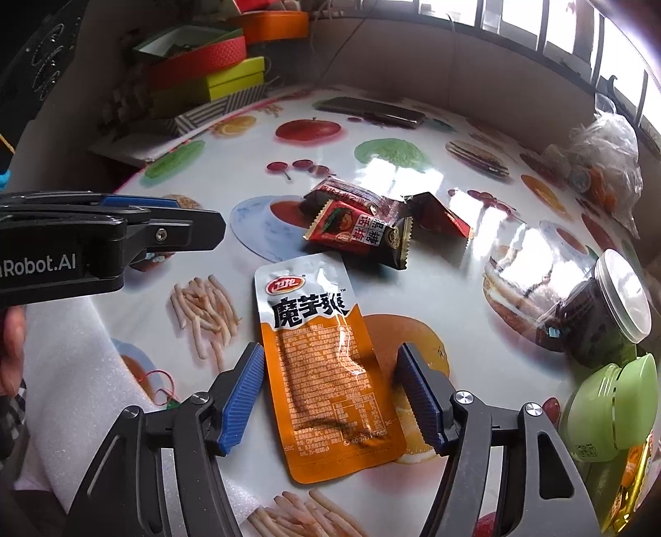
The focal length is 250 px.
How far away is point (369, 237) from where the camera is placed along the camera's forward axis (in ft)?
0.472

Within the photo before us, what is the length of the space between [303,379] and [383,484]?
2.45 inches

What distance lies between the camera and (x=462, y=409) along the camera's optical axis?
6.7 cm

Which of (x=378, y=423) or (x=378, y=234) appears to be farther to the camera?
(x=378, y=234)

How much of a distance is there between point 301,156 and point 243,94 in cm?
29.5

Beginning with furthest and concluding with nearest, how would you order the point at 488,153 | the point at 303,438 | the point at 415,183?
the point at 488,153 → the point at 415,183 → the point at 303,438

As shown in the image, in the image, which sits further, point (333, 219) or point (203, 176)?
point (203, 176)

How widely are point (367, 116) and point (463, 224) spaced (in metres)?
0.254

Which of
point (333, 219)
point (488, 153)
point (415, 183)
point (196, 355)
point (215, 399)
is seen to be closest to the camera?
point (215, 399)

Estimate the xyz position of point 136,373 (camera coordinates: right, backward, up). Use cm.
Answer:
(-11.2, -10.9, -5.4)

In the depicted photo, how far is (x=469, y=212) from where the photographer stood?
0.612 feet

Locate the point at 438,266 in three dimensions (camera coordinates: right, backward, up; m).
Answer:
(0.070, -0.152, 0.009)

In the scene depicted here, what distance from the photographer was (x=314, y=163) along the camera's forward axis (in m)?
0.226

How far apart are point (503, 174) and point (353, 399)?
1.004ft

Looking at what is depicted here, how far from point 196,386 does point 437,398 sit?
111 millimetres

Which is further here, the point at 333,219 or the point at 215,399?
the point at 333,219

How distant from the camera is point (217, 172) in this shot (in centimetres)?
22.3

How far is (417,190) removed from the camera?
0.202m

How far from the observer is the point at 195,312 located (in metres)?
0.133

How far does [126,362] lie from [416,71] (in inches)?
24.85

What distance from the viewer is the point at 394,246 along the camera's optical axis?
0.139 metres

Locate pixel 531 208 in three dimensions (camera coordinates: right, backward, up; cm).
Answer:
(21.6, -20.1, 7.7)

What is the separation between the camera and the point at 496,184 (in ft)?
0.724
